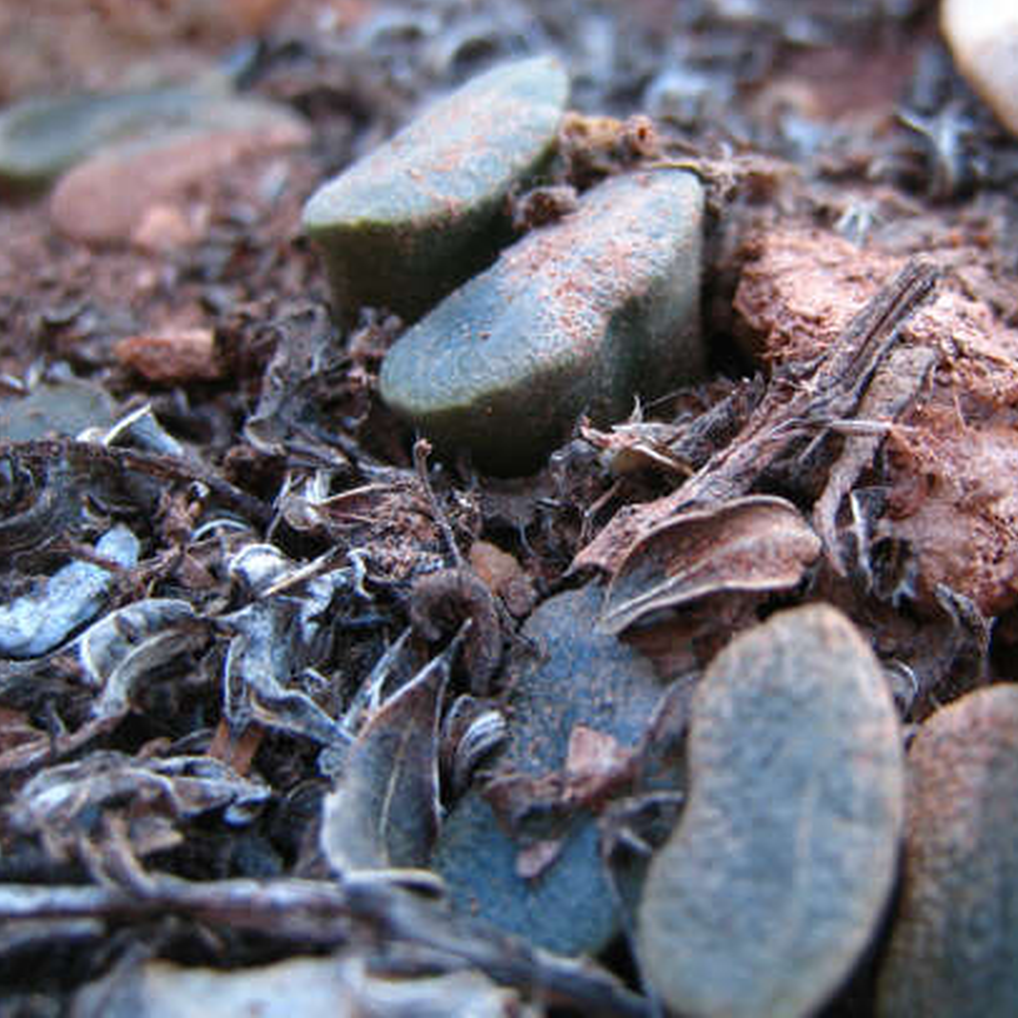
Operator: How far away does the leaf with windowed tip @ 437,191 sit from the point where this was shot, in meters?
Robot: 0.078 m
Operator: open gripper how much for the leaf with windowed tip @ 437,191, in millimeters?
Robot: 9 mm
